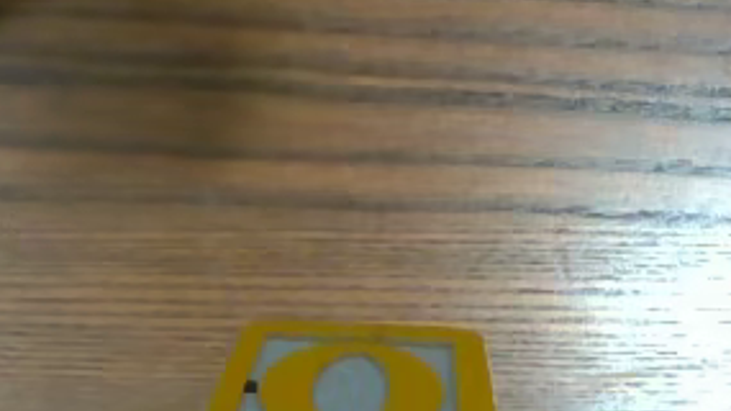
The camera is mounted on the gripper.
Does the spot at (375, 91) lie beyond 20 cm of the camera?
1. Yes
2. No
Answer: 2
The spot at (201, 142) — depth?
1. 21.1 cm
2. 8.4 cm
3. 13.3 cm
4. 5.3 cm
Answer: 3
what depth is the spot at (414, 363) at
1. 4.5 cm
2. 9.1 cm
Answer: 2
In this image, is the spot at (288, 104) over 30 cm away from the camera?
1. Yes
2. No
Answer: 2
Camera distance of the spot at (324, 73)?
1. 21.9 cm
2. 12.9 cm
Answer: 2
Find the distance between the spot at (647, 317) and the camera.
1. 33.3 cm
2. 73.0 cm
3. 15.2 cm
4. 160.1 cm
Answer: 3
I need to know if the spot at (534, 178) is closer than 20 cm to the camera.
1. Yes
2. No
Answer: 1
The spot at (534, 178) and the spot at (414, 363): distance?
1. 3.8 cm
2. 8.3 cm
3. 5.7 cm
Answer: 3
